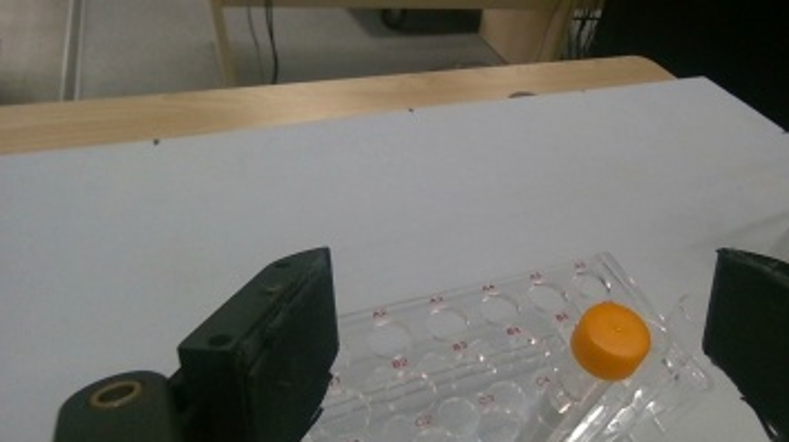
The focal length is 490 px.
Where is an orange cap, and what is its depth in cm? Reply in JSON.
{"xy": [611, 333], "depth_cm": 13.7}
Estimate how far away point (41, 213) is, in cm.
28.3
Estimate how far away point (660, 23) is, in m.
1.264
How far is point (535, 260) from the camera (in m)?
0.326
